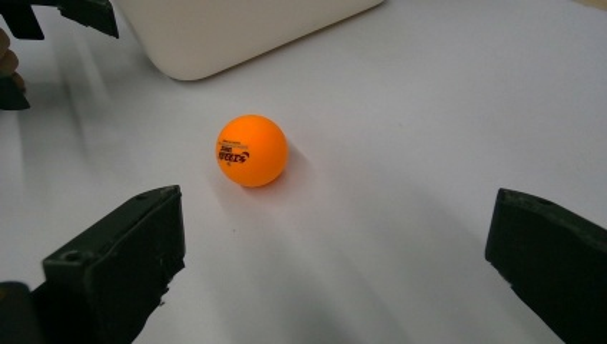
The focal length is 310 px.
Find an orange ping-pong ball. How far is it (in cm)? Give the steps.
Location: (252, 151)
Endpoints: (216, 151), (288, 151)
Size in pixels = 288 − 216 = 72 px
Physical size ≈ 3.8 cm
Depth = focal length × physical size / size in pixels = 310 × 3.8 / 72 = 16.4 cm
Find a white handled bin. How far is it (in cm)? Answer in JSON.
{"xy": [244, 27], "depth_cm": 23.7}
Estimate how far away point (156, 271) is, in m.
0.063
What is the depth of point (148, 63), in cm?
28.0
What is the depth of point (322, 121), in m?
0.216
